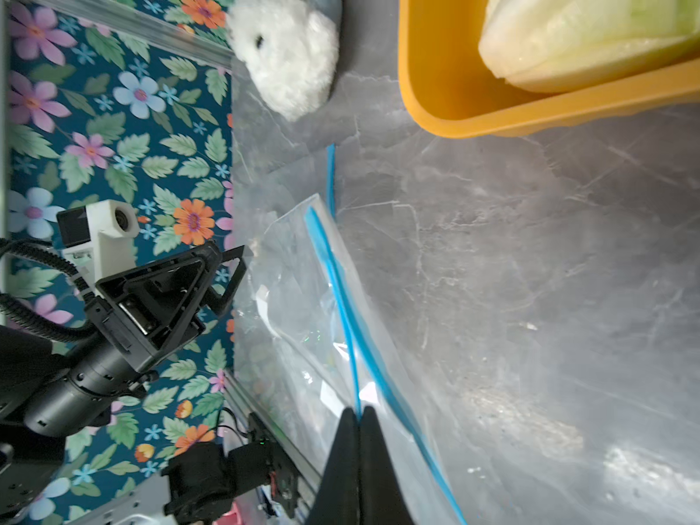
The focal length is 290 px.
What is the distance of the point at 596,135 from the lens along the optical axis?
0.157 m

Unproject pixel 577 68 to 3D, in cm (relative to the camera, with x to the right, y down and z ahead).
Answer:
(9.4, -7.5, 11.9)

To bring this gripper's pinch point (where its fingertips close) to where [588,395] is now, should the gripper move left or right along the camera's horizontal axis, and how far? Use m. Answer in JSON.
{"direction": "right", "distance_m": 0.131}

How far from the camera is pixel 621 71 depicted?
4.35 inches

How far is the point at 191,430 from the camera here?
75.1 centimetres

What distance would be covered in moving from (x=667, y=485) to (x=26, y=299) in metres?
0.882

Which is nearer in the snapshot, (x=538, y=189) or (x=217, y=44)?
(x=538, y=189)

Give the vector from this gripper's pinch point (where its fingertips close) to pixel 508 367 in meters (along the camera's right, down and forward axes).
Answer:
(0.105, 0.017, 0.101)

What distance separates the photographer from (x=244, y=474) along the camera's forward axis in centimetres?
47.4

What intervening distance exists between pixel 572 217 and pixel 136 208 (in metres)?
0.784

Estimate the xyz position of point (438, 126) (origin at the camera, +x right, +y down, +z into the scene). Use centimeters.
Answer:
(4.6, -6.6, 15.2)

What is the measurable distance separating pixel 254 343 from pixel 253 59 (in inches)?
18.10

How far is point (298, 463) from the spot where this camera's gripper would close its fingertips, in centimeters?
41.9

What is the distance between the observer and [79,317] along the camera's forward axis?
61.4cm

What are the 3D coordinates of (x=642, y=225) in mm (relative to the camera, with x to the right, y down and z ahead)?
(145, -17, 144)

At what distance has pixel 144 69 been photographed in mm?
643

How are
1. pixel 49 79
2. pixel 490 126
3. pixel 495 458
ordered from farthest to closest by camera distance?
1. pixel 49 79
2. pixel 495 458
3. pixel 490 126

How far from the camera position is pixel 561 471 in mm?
174

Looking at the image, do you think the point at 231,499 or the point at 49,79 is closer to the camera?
the point at 231,499

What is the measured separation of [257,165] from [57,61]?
1.430ft

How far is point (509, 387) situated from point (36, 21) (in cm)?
92.3

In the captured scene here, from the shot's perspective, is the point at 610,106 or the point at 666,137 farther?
the point at 666,137

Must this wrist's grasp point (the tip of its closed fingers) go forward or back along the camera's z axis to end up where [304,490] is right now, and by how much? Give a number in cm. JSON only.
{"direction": "back", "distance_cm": 3.0}

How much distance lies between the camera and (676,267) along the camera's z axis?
0.443 ft

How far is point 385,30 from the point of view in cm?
28.1

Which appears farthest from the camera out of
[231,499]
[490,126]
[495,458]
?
[231,499]

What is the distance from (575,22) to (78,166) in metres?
0.809
